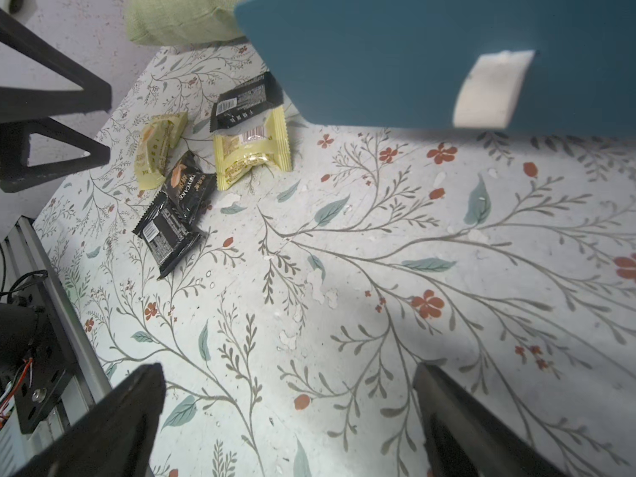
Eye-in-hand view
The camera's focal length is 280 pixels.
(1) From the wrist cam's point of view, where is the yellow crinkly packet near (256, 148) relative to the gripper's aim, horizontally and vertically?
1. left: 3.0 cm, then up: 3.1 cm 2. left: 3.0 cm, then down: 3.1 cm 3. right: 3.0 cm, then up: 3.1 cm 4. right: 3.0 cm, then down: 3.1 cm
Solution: 1
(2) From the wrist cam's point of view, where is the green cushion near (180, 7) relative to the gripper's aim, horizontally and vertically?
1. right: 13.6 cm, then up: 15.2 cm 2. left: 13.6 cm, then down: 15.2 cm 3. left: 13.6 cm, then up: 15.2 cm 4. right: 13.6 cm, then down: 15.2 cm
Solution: 3
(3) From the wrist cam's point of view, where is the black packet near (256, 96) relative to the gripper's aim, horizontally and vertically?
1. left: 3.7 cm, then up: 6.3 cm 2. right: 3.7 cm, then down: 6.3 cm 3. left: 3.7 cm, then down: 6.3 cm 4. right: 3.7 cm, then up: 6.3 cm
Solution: 1
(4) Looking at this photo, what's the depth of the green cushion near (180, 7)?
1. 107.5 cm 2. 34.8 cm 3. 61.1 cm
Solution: 2
